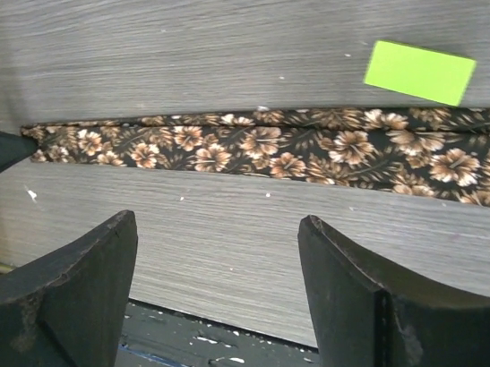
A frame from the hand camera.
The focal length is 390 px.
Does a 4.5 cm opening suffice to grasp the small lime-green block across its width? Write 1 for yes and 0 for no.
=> 1
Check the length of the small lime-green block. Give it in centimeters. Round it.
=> Roughly 5 cm at its longest.
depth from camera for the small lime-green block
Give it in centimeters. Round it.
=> It's about 20 cm away.
